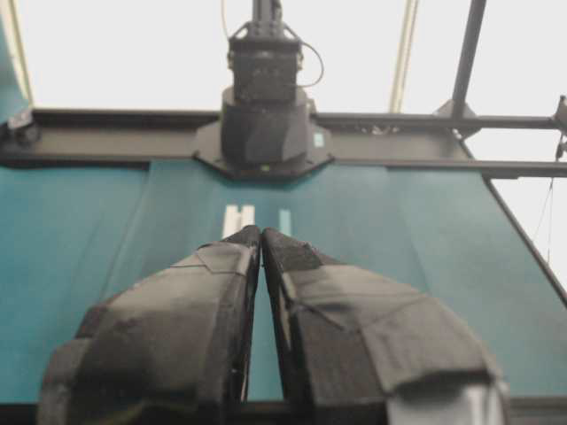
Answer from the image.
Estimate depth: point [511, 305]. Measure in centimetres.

approximately 58.3 centimetres

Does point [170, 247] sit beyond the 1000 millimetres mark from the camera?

no

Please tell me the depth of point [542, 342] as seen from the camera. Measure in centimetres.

approximately 53.6 centimetres

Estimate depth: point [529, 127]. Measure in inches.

approximately 39.0 inches

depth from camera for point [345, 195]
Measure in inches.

approximately 29.8 inches

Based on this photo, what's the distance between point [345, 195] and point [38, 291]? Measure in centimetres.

approximately 39.6 centimetres

